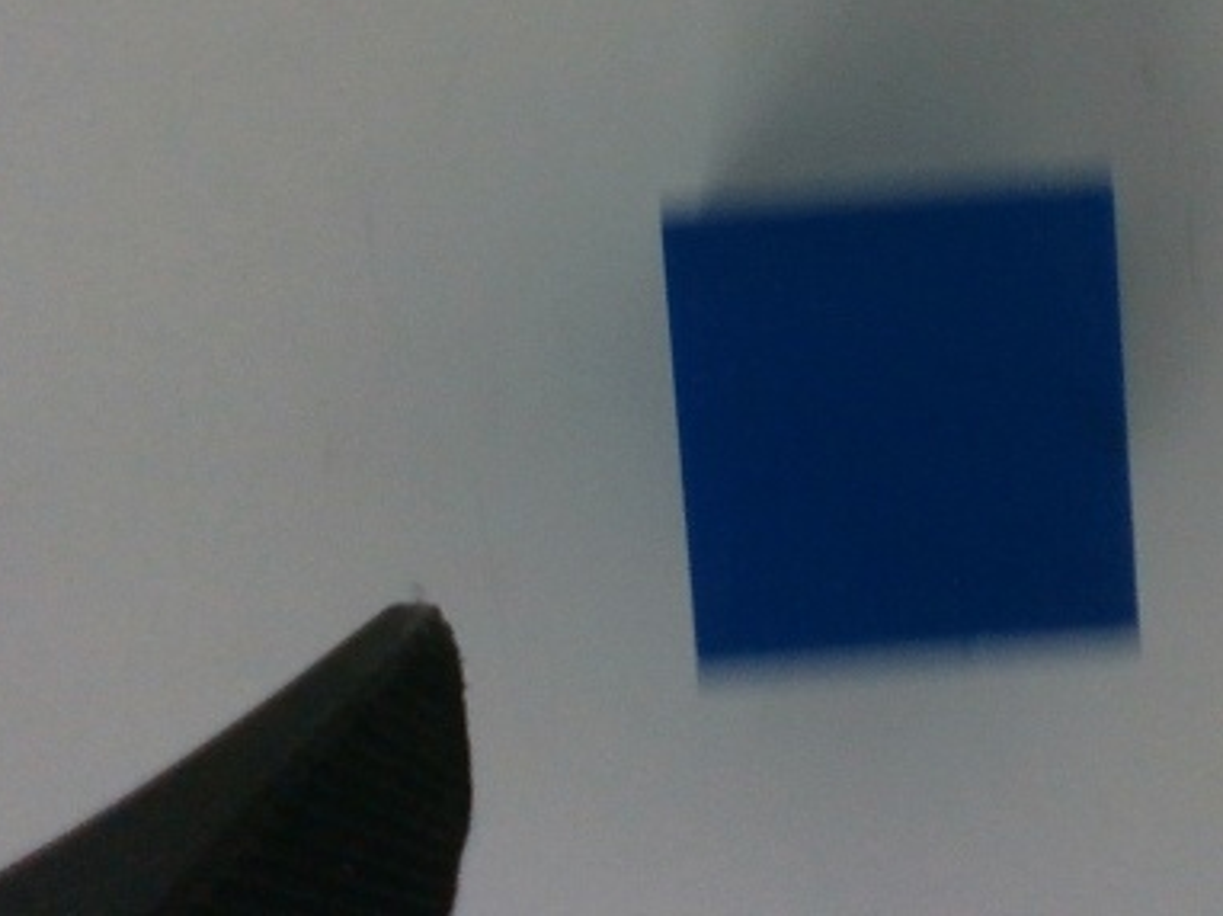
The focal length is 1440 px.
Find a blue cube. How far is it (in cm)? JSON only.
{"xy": [894, 325], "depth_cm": 15.1}
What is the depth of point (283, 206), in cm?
20.4
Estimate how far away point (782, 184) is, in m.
0.205
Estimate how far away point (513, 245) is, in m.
0.205
